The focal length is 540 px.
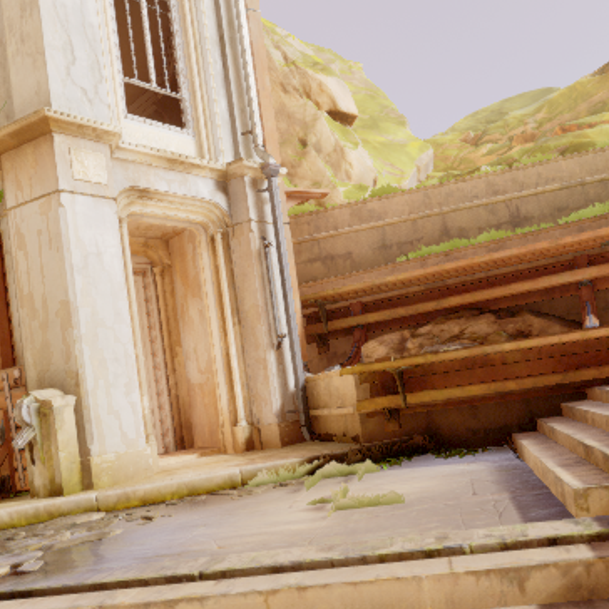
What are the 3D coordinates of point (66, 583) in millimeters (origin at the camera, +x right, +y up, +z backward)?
(-1480, -1766, -3420)

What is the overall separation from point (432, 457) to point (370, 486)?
146cm

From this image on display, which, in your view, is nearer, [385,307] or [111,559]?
[111,559]

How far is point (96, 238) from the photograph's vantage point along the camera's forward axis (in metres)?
7.24

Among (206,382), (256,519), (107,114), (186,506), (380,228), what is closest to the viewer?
(256,519)

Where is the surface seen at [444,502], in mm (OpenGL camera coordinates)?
(1072, -1520, -3850)

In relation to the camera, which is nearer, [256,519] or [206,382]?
[256,519]

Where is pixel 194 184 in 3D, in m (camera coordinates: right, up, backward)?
(-1.60, 1.77, -8.73)

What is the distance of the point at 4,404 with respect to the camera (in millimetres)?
7451

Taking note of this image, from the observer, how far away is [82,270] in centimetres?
703

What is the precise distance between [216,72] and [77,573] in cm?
800

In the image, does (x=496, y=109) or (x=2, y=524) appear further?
(x=496, y=109)

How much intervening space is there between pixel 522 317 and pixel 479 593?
6485mm

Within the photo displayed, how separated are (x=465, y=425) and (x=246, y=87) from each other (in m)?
6.55

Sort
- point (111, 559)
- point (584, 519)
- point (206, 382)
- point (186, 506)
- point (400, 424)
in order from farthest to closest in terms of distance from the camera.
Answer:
1. point (206, 382)
2. point (400, 424)
3. point (186, 506)
4. point (111, 559)
5. point (584, 519)

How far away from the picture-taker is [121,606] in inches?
119

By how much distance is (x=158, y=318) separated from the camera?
1054 centimetres

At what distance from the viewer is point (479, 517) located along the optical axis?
10.8 feet

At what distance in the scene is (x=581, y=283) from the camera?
814cm

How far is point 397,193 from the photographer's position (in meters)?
10.9

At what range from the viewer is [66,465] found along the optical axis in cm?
641

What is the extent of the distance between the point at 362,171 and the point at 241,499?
11.5 meters

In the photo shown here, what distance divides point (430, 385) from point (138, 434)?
12.3 feet
